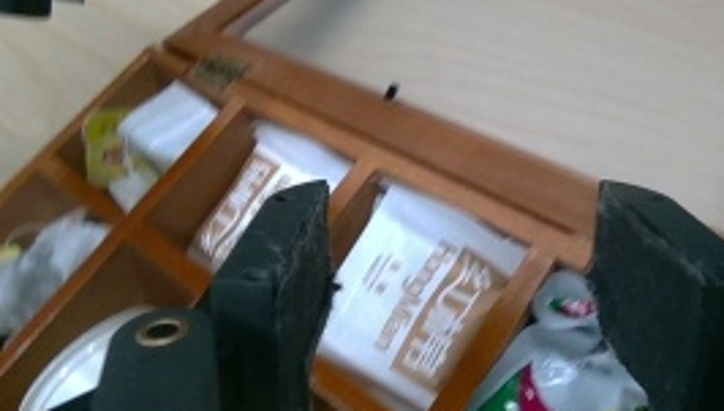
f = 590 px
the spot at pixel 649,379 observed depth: 8.0cm
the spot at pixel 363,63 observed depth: 28.5cm
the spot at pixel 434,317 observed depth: 16.7cm
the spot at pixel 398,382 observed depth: 16.3cm
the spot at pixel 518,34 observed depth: 26.4cm
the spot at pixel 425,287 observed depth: 17.3cm
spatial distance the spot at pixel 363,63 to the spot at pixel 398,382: 16.9cm
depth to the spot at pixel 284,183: 21.5cm
